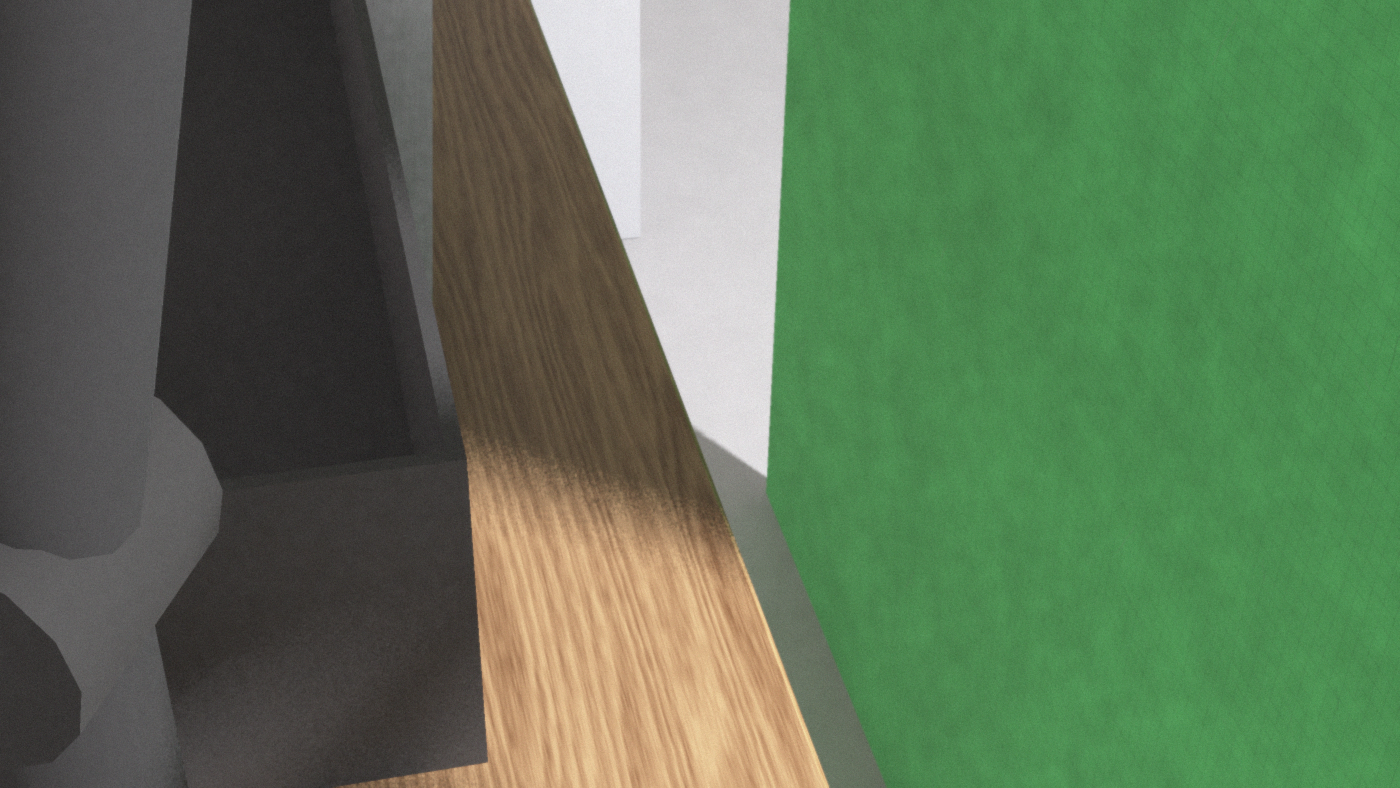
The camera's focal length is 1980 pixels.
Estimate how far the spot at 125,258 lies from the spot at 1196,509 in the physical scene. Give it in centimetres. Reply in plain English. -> The 3D distance between the spot at 1196,509 and the spot at 125,258 comes to 75.3 cm.
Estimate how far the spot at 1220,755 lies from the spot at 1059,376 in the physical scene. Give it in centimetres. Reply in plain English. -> The 3D distance between the spot at 1059,376 and the spot at 1220,755 comes to 25.8 cm.
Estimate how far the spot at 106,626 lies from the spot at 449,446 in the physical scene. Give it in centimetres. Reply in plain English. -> The 3D distance between the spot at 449,446 and the spot at 106,626 comes to 13.5 cm.
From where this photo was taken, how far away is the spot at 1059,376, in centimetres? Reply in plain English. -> The spot at 1059,376 appears at a camera distance of 118.8 cm.
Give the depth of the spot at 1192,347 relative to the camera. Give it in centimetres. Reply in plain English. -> Relative to the camera, the spot at 1192,347 sits at a depth of 100.6 cm.
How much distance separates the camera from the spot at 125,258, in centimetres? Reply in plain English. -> In this image, the depth of the spot at 125,258 is roughly 37.3 cm.
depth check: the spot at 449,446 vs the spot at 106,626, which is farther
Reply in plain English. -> Between the spot at 106,626 and the spot at 449,446, the one that lies farther from the camera is the spot at 449,446.
